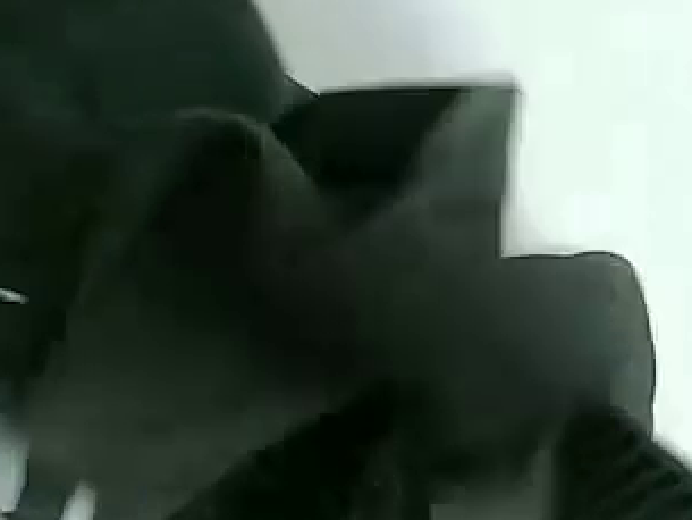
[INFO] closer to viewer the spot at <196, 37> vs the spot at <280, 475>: spot at <280, 475>
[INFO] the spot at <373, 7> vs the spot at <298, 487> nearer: spot at <298, 487>
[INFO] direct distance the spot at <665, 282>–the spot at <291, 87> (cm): 10.5
